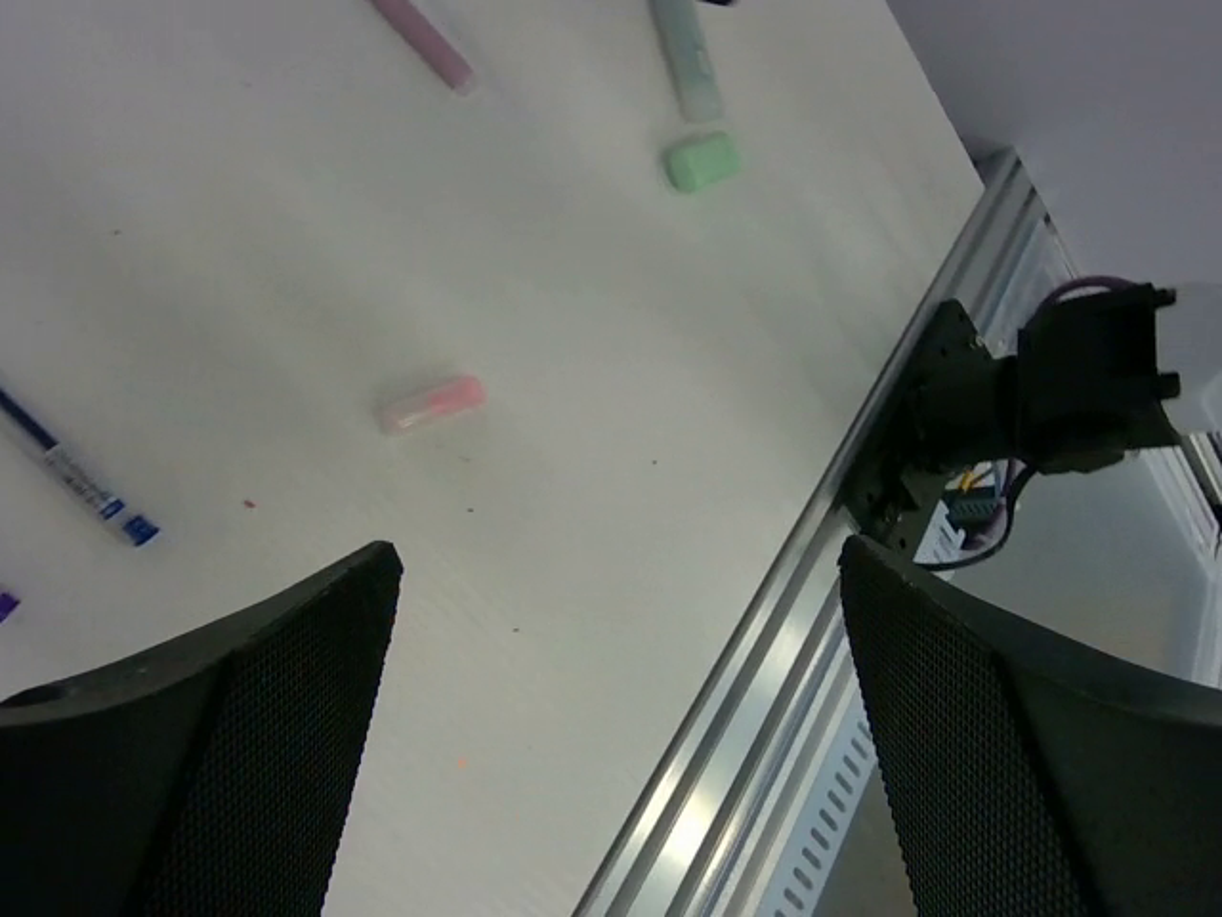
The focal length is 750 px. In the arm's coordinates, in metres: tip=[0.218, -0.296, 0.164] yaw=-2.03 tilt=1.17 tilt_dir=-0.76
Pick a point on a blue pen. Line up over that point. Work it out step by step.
Blue pen: at (65, 469)
Spot straight below the gripper: (371, 581)
Offset right in the image ≈ -0.095 m
Offset up in the image ≈ 0.030 m
Image right, in the arm's axes = (cos(yaw), sin(yaw)) = (cos(-2.03), sin(-2.03)) = (-0.443, -0.896)
Image up, in the arm's axes = (-sin(yaw), cos(yaw)) = (0.896, -0.443)
Move = offset right · image right + offset up · image up = -0.095 · (-0.443, -0.896) + 0.030 · (0.896, -0.443) = (0.069, 0.072) m
New position = tip + move = (0.218, -0.296) + (0.069, 0.072) = (0.287, -0.224) m
Length of the move = √(0.069² + 0.072²) = 0.100 m
Lined up before the move (within 0.02 m)? 0.100 ≥ 0.02, so no
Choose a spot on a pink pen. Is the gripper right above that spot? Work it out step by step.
Pink pen: at (443, 56)
Spot straight below the gripper: (371, 581)
Offset right in the image ≈ 0.012 m
Offset up in the image ≈ 0.218 m
Image right, in the arm's axes = (cos(yaw), sin(yaw)) = (cos(-2.03), sin(-2.03)) = (-0.443, -0.896)
Image up, in the arm's axes = (-sin(yaw), cos(yaw)) = (0.896, -0.443)
Move = offset right · image right + offset up · image up = 0.012 · (-0.443, -0.896) + 0.218 · (0.896, -0.443) = (0.190, -0.107) m
New position = tip + move = (0.218, -0.296) + (0.190, -0.107) = (0.408, -0.403) m
Length of the move = √(0.190² + (-0.107)²) = 0.218 m
Lined up (within 0.02 m)? 0.218 ≥ 0.02, so no
